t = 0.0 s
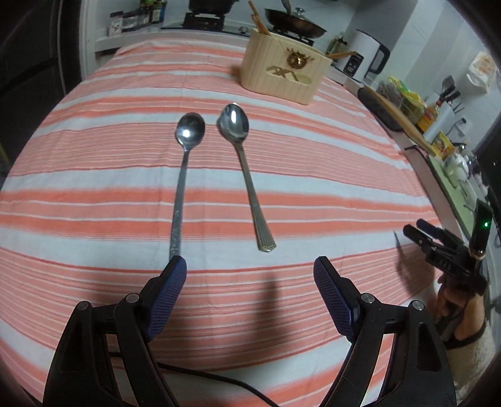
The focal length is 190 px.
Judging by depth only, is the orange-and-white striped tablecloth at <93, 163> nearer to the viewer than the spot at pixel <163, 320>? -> No
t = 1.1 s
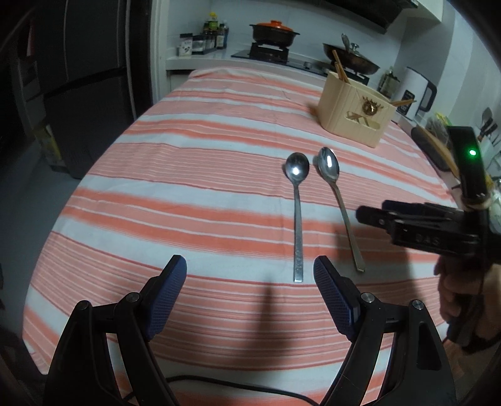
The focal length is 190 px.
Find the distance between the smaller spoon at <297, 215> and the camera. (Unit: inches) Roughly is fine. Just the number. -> 9
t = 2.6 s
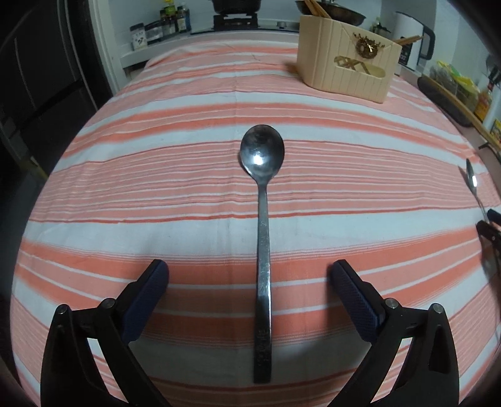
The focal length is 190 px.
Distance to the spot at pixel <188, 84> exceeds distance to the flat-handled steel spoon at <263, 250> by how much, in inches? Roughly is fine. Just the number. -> 6
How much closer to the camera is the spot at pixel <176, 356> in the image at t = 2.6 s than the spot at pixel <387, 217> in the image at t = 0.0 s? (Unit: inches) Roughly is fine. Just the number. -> 7
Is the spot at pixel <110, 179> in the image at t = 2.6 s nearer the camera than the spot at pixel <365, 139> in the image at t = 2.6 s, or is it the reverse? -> spot at pixel <110, 179> in the image at t = 2.6 s
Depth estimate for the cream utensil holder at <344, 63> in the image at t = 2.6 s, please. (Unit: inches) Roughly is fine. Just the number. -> 8
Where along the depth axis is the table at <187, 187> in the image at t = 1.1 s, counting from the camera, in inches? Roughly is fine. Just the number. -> 9
